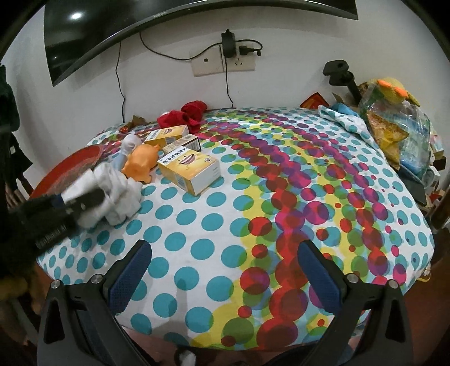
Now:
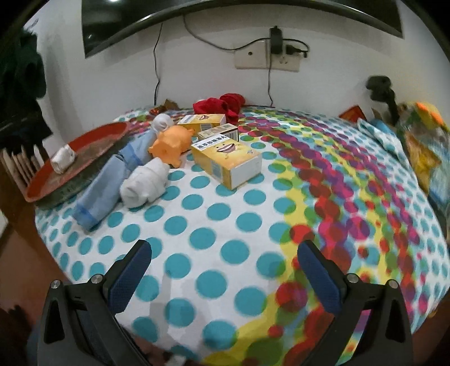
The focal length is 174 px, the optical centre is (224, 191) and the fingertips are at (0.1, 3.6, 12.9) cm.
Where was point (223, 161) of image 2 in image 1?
[184, 172]
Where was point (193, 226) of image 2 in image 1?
[167, 232]
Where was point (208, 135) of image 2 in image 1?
[171, 149]
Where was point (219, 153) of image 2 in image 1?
[181, 165]
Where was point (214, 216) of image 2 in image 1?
[183, 222]
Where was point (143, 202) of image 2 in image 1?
[123, 218]
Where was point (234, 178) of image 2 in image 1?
[195, 186]
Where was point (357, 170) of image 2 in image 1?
[316, 157]
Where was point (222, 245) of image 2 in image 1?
[192, 245]
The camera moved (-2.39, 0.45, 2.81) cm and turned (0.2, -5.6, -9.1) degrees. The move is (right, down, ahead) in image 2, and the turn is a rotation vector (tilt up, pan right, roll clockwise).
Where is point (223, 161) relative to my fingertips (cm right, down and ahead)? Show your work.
Match in image 1: (184, 172)
Lens distortion: small
Corrected for the turn = (184, 172) rotated by (-0.2, 5.6, 9.1) degrees = (205, 168)
Shift in x = 205 - 223 = -18 px
Pixels from centre = 205 - 224 = -19 px
Depth = (focal length × move right - pixels from centre × move ahead) / shift = (174 × (-2.39) - (-19) × 2.81) / (-18) = (-415.86 - (-53.39)) / (-18) = -362.47 / (-18) = 20.1 cm
Right of the camera = (x - centre x) × depth / focal length = (223 - 224) × 20.1 / 174 = -0.1 cm
Down from the camera = (y - centre y) × depth / focal length = (161 - 191) × 20.1 / 174 = -3.5 cm
From the fingertips = (right, down, depth) - fingertips = (-0.1, -3.5, 20.1) - (0.1, 3.6, 12.9) = (-0.2, -7.1, 7.2) cm
Between the fingers? no
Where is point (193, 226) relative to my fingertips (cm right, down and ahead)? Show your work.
Match in image 1: (167, 232)
Lens distortion: too large to triangulate
Estimated depth ≈ 16.7 cm
Right of the camera = (x - centre x) × depth / focal length = (193 - 224) × 16.7 / 174 = -3.0 cm
Down from the camera = (y - centre y) × depth / focal length = (226 - 191) × 16.7 / 174 = 3.4 cm
From the fingertips = (right, down, depth) - fingertips = (-3.0, 3.4, 16.7) - (0.1, 3.6, 12.9) = (-3.1, -0.2, 3.8) cm
Between the fingers? no
